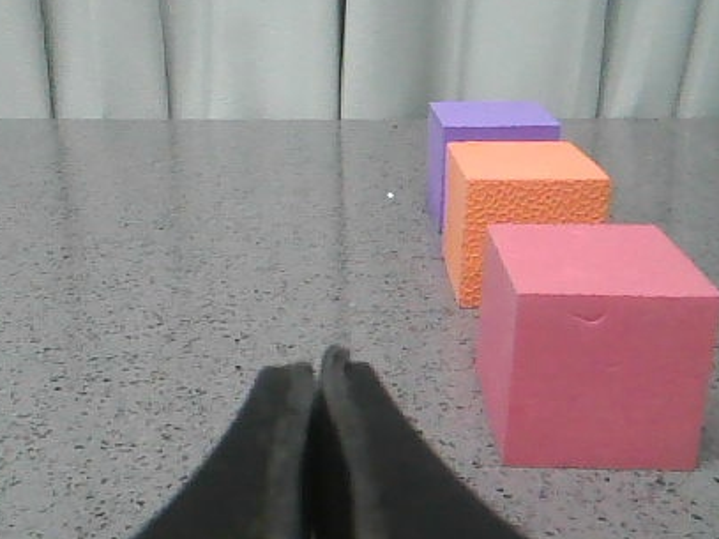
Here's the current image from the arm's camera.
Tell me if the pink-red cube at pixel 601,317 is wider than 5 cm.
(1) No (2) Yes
(2)
